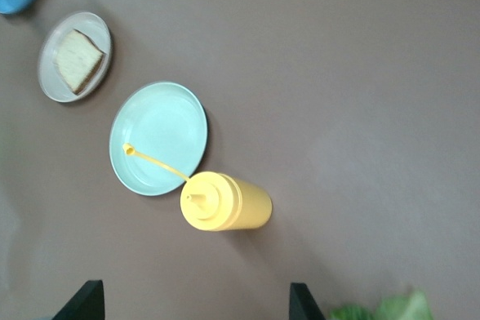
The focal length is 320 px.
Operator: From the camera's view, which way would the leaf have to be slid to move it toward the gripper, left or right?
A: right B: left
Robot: B: left
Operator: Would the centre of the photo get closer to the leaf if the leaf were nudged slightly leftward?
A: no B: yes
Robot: B: yes
